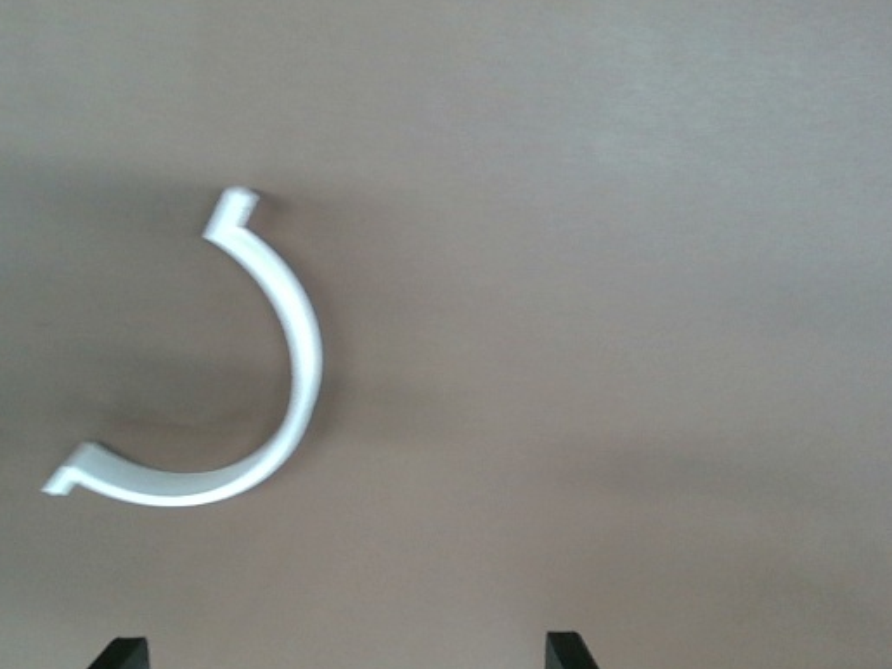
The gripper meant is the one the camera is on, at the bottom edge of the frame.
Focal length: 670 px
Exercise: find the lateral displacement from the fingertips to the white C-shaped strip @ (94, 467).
left: 0.152 metres
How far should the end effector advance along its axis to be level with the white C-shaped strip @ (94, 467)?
roughly 0.199 metres
